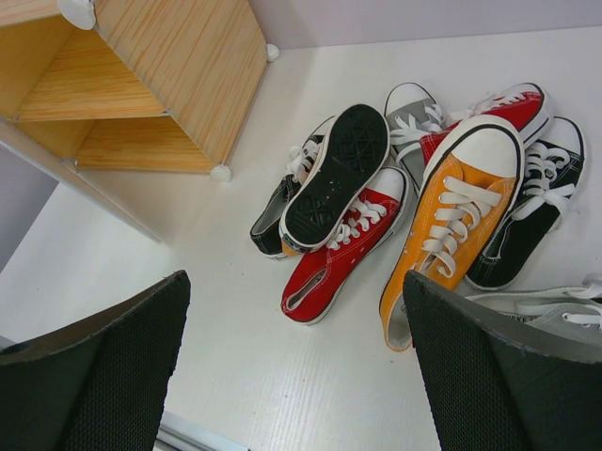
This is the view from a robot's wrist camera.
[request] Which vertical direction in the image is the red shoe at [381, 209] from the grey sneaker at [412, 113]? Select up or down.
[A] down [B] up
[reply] A
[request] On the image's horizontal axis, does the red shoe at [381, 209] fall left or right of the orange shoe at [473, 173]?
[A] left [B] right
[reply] A
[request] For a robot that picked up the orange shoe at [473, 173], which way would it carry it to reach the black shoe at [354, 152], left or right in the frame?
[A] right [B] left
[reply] B
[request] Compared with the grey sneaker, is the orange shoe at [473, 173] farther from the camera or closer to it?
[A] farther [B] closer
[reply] B
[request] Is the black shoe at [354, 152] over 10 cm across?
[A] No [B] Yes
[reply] A
